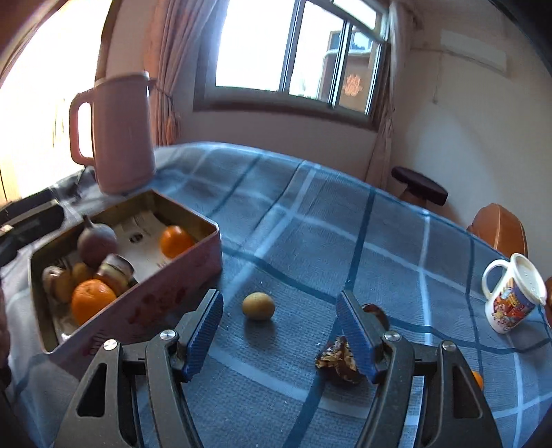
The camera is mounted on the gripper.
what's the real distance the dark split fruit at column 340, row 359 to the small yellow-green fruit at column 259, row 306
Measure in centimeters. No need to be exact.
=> 8 cm
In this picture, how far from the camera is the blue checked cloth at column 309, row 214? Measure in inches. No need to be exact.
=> 12 in
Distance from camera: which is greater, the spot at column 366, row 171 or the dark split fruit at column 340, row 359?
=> the spot at column 366, row 171
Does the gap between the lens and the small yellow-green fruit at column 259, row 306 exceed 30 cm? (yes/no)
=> no
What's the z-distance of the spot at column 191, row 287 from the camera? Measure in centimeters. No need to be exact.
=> 18 cm
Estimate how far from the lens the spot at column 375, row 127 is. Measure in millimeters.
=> 1836 mm
